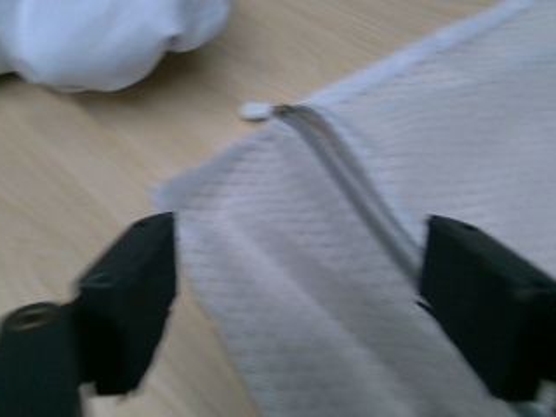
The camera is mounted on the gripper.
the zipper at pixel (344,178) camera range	0.179 metres
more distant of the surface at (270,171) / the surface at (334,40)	The surface at (334,40)
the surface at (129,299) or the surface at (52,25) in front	The surface at (129,299)
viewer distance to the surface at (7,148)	0.193 metres
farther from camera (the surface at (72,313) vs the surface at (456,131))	The surface at (456,131)
